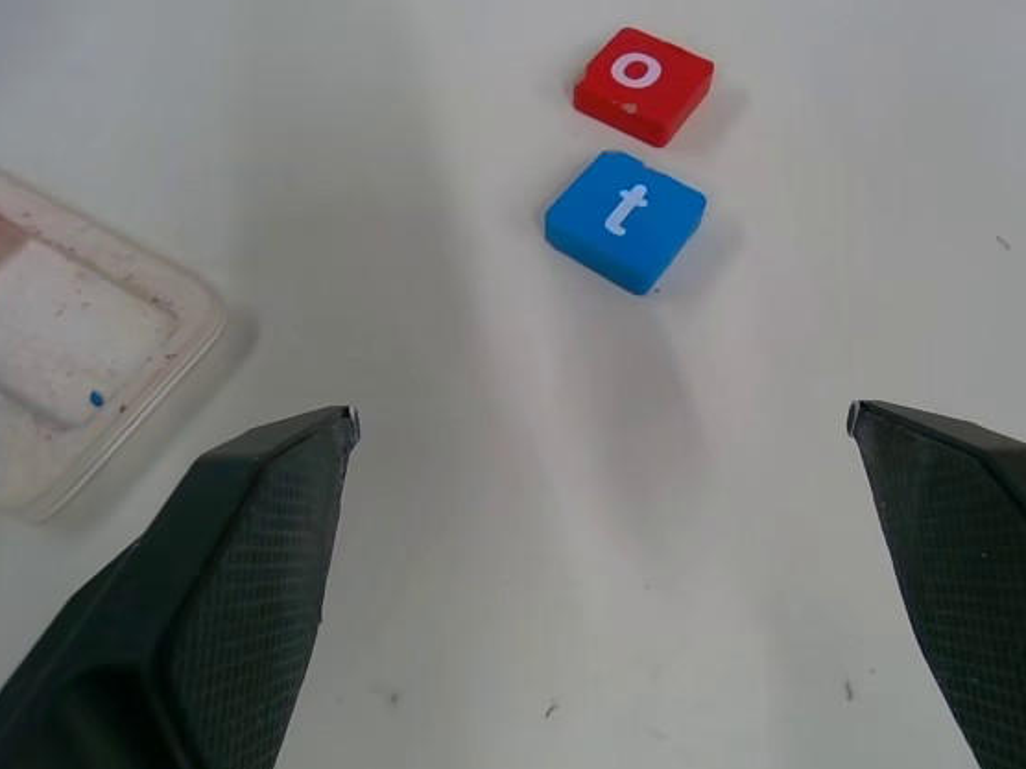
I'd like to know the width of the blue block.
34 millimeters
